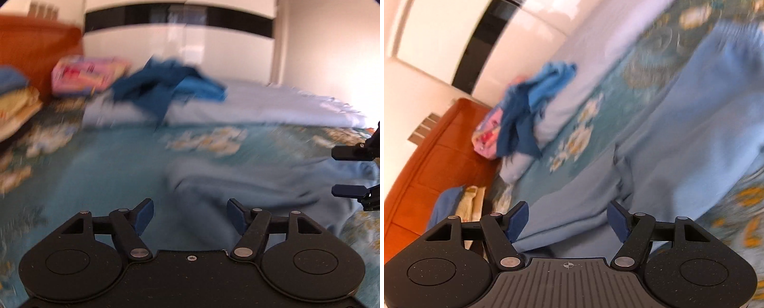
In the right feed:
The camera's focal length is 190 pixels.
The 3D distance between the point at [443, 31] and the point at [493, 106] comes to 3 feet.
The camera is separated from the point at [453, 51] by 5 feet.
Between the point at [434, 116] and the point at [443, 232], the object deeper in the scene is the point at [434, 116].
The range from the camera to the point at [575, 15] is 4 feet.
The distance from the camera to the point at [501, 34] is 5 feet.
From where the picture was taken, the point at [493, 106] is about 6 feet away.
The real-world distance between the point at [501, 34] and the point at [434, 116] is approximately 3 feet.
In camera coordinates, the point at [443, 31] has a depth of 4 feet.
